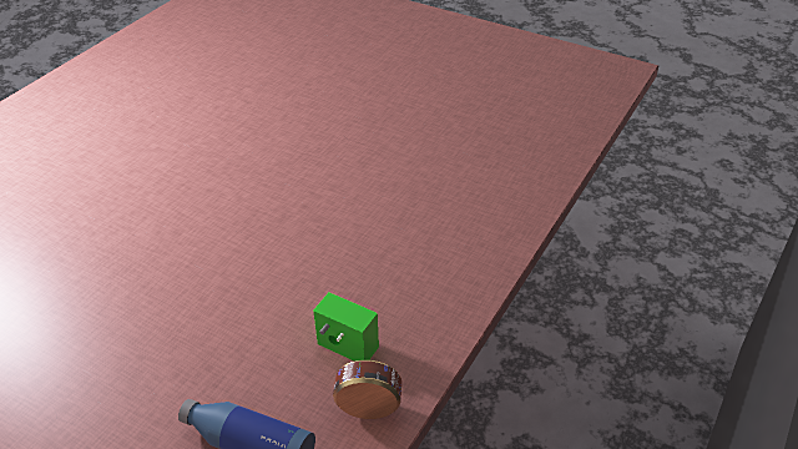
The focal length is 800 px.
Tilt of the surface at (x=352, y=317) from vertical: 90°
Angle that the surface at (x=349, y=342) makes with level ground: 90°
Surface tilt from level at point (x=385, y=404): 90°
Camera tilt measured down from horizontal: 42°
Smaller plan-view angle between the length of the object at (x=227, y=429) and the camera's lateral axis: 23°
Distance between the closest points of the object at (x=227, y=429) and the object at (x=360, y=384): 2.0 in
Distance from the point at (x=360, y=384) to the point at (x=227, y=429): 6.6 in
